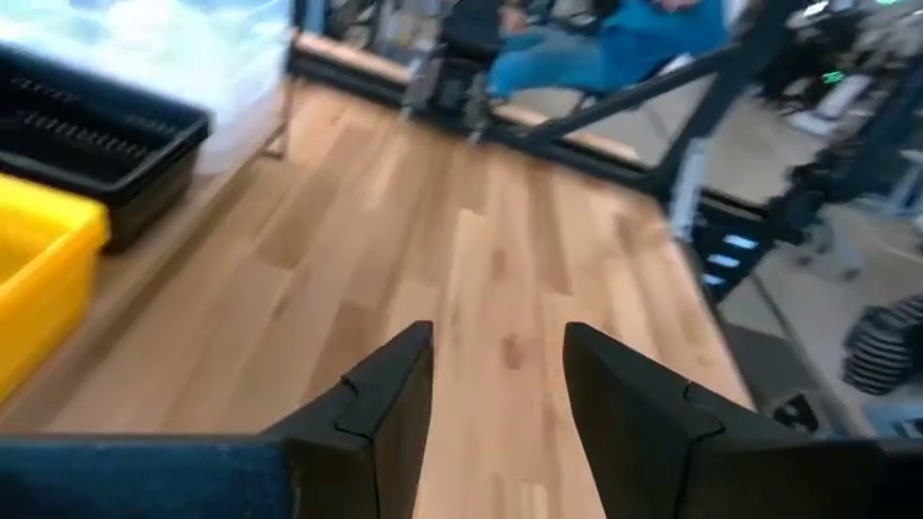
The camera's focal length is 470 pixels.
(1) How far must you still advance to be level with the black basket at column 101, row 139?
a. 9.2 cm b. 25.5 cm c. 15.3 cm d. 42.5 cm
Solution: b
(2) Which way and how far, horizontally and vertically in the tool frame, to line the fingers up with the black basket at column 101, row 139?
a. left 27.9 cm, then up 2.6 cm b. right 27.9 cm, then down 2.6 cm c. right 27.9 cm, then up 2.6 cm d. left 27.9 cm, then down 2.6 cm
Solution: a
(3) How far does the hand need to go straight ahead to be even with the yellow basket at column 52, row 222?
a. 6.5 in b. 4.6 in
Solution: b
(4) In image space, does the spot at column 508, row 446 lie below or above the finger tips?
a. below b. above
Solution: a
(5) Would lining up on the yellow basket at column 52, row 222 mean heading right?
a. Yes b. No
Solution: b
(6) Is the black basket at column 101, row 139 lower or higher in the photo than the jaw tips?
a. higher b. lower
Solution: a
